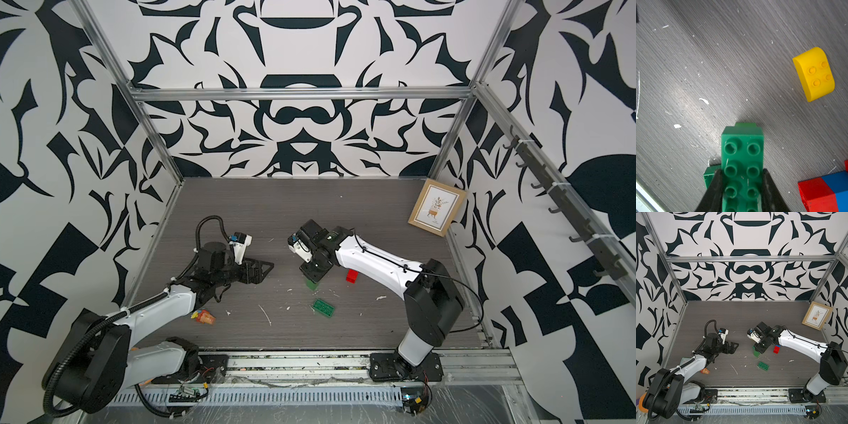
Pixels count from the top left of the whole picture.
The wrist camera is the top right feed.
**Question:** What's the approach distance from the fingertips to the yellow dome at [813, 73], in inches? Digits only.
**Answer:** 3.3

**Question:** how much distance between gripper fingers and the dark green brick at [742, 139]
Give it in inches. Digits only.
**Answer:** 1.3

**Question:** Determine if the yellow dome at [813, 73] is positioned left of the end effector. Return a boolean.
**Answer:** False

